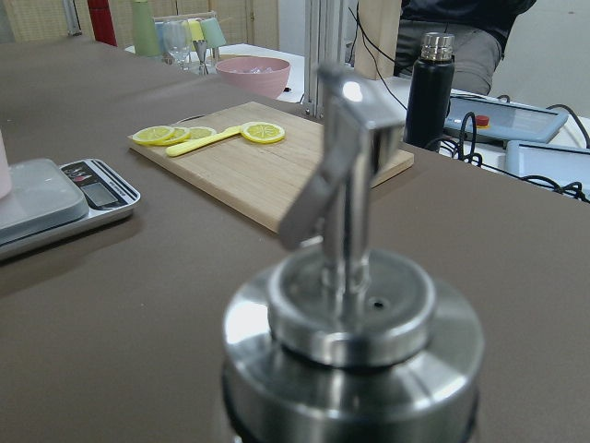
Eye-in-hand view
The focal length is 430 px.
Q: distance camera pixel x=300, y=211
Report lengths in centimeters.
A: 14.0 centimeters
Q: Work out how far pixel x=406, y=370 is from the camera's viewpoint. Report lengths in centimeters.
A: 12.4 centimeters
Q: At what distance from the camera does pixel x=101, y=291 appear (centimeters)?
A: 35.6 centimeters
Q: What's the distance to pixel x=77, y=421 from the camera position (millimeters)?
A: 256 millimeters
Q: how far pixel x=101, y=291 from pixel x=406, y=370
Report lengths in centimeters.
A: 30.3 centimeters
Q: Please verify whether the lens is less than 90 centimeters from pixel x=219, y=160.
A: yes
